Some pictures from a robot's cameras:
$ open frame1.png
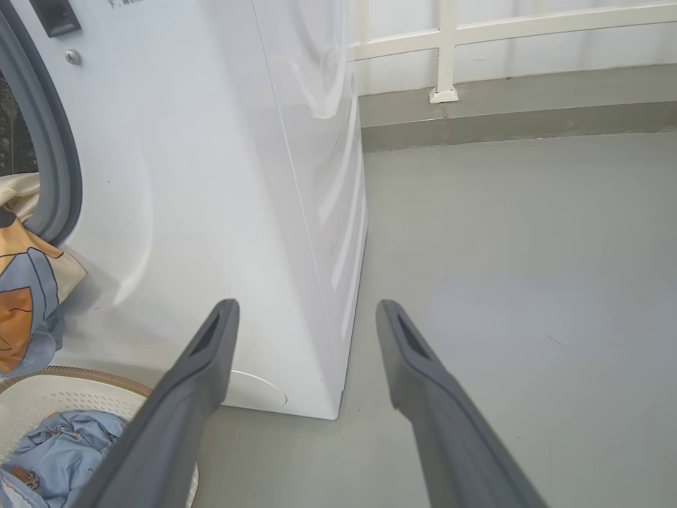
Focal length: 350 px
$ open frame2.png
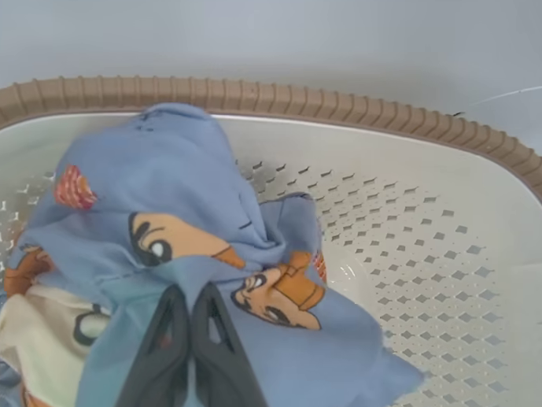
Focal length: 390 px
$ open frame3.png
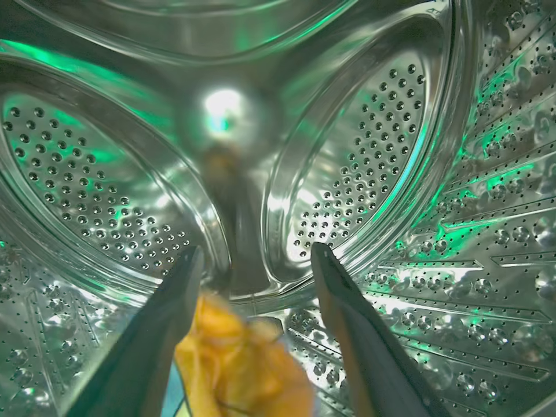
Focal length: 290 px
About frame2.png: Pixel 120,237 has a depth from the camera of 10 centimeters.
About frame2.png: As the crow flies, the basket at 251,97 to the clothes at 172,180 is 6 centimeters.
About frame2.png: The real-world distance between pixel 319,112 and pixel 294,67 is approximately 3 centimeters.
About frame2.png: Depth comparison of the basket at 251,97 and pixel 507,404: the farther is pixel 507,404.
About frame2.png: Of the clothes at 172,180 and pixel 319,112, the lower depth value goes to the clothes at 172,180.
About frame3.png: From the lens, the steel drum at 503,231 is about 25 centimeters away.
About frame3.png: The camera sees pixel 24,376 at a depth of 21 centimeters.
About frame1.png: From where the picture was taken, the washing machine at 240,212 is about 21 centimeters away.
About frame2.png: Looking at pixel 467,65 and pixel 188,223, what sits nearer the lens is pixel 188,223.
